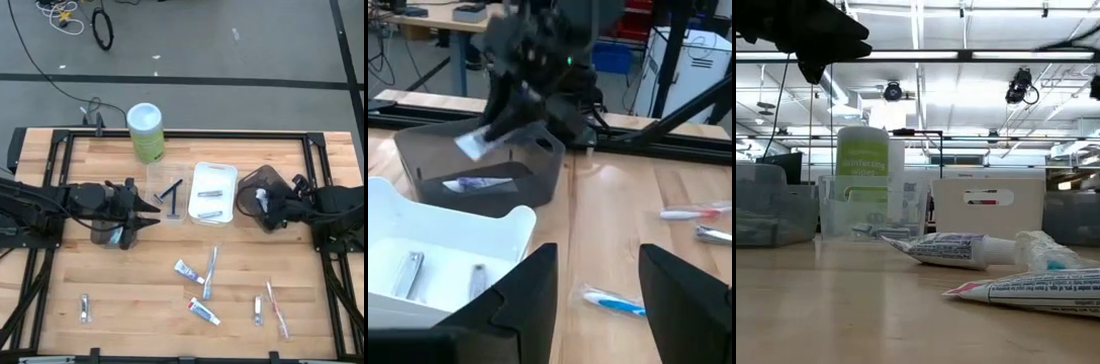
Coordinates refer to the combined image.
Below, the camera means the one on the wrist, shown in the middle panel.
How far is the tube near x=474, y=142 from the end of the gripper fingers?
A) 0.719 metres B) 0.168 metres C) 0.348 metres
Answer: C
